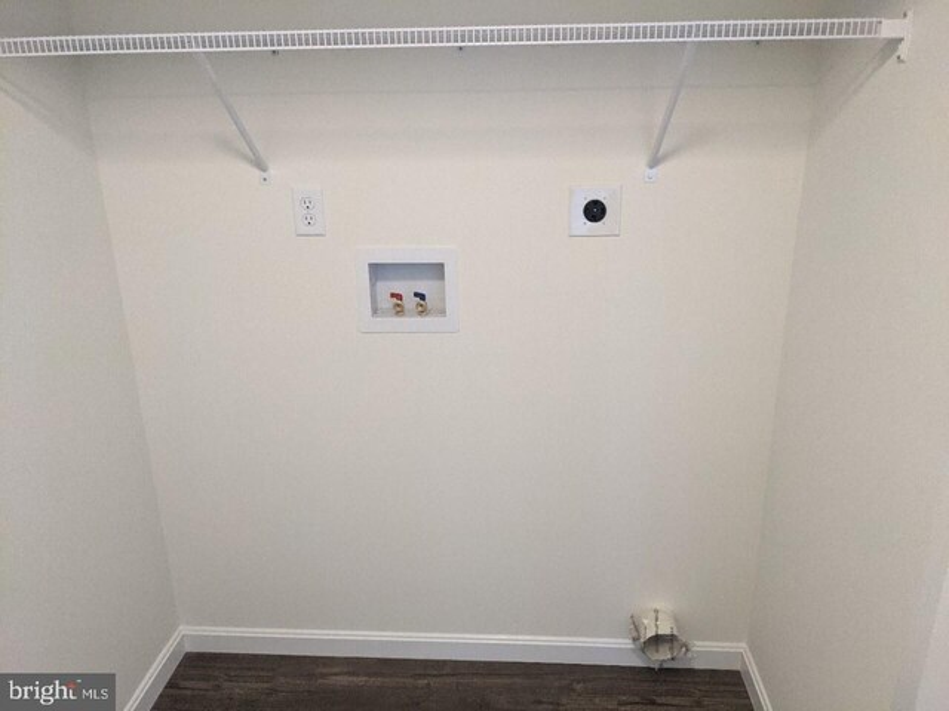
breadth of the recessed washer box: 21 cm.
the white baseboard trim at (444, 649) distance from viewpoint: 191 cm.
Distance (the recessed washer box at (408, 283), the white baseboard trim at (444, 649)): 106 cm.
est. length of the white baseboard trim at (444, 649): 160 cm.
